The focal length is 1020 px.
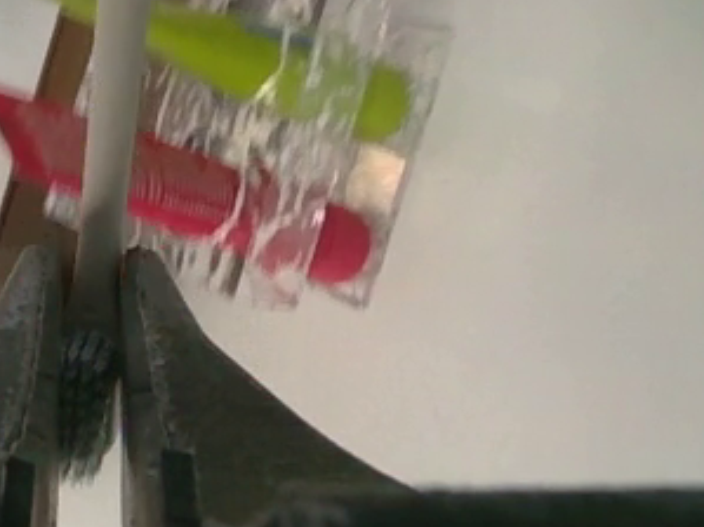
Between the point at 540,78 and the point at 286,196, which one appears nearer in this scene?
the point at 286,196

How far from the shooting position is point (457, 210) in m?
0.351

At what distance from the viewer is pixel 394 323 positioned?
0.359 meters

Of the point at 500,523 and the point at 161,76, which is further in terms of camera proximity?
the point at 161,76

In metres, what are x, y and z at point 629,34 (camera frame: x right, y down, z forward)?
(0.080, -0.069, 0.323)

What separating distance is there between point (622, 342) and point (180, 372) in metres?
0.238

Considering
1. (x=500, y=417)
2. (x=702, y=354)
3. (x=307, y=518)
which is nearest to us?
(x=307, y=518)

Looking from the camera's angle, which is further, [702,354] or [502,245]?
[502,245]

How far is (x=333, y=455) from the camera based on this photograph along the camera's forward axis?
0.082 metres

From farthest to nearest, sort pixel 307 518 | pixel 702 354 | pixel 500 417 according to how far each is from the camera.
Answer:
pixel 500 417 → pixel 702 354 → pixel 307 518

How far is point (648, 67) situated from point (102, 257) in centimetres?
23.2

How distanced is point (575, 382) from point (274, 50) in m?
0.130

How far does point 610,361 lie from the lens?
317 millimetres

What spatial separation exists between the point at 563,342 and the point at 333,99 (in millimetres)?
98

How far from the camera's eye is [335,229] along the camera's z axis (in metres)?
0.350

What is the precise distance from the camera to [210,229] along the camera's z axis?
30.4 centimetres

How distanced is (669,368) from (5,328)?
0.775 ft

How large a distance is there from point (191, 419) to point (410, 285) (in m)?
0.273

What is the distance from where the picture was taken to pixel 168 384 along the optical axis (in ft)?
0.307

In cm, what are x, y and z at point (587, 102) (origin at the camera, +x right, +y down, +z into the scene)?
(6.9, -5.0, 32.9)

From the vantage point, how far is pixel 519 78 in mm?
342

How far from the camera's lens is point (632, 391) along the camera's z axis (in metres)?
0.313

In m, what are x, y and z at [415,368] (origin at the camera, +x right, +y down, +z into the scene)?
(0.019, 0.034, 0.354)
